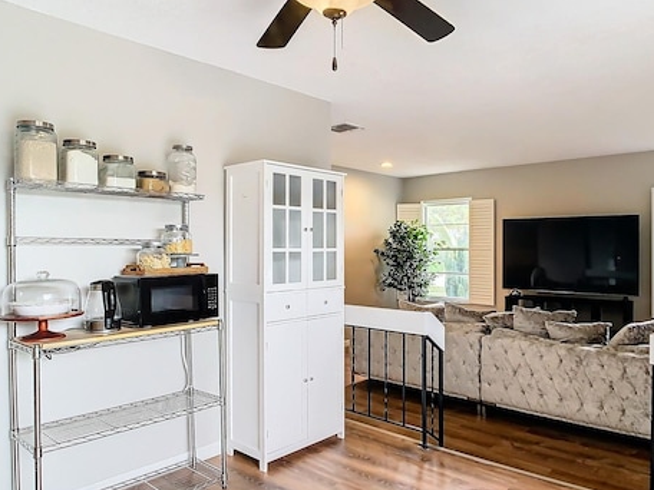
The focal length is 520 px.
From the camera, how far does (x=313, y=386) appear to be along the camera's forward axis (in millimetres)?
3614

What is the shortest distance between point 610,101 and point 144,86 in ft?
11.5

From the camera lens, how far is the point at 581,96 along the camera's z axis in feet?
13.2

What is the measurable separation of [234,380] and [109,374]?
81 centimetres

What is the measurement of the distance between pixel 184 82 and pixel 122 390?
1913mm

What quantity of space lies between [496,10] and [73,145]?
2238 millimetres

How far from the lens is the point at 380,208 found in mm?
8503

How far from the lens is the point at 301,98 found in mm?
4090

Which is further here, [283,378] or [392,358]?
[392,358]

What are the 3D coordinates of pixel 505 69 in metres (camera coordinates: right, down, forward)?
(1.20, -1.18, 3.44)

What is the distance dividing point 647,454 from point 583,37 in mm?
2793

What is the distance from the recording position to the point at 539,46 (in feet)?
9.98

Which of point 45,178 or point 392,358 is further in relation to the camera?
point 392,358

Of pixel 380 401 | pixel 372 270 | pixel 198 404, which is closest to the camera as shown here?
pixel 198 404

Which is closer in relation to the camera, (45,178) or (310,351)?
(45,178)

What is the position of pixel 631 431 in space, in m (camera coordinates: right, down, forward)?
(2.15, 1.32, 3.47)

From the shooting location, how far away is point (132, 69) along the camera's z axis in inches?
125

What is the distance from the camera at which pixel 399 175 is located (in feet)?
28.4

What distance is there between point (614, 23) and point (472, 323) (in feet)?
8.52

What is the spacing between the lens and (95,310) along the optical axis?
2905 mm

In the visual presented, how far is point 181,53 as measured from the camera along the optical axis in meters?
3.34

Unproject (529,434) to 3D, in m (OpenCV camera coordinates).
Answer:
(1.55, 1.45, 3.82)

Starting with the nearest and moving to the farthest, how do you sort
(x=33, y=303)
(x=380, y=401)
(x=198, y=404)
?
(x=33, y=303)
(x=198, y=404)
(x=380, y=401)
